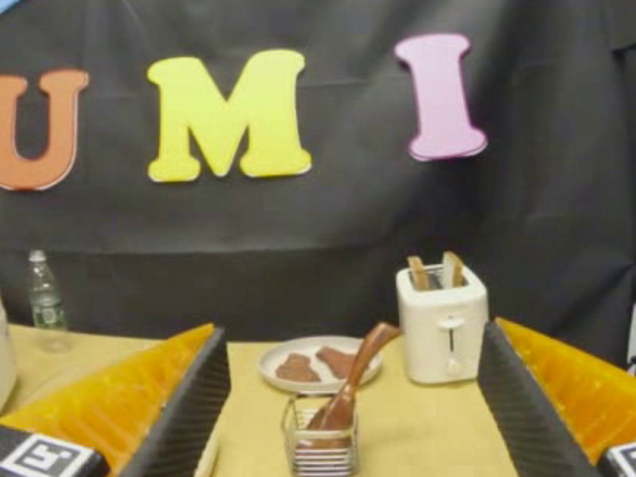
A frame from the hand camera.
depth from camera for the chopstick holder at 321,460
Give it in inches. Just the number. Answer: 21
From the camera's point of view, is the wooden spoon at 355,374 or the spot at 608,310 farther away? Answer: spot at 608,310
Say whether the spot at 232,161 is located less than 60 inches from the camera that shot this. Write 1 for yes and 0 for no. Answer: 1
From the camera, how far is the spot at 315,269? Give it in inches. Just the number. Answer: 43
